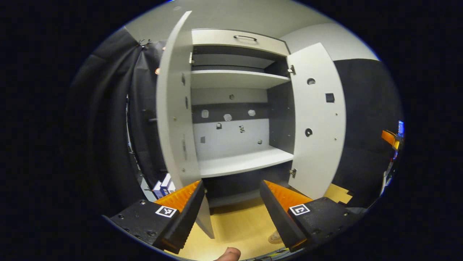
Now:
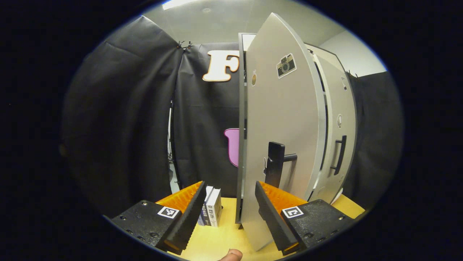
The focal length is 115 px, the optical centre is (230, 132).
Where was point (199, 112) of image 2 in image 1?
[152, 104]
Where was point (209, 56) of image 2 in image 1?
[163, 51]
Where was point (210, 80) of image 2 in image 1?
hidden
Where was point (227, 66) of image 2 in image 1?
hidden
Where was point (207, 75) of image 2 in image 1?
[159, 69]
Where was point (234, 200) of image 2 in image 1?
hidden
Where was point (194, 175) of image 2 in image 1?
[155, 166]
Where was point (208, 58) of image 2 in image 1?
[161, 53]
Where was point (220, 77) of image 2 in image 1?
hidden
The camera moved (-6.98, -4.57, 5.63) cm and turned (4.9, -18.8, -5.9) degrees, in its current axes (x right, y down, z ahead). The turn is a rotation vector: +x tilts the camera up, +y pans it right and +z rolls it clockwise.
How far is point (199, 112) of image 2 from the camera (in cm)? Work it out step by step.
Match in image 1: (152, 104)
Lens distortion: too large to triangulate
Estimated depth ≈ 66.9 cm
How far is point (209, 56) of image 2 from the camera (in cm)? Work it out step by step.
Match in image 1: (163, 51)
Lens distortion: too large to triangulate
Estimated depth ≈ 62.0 cm
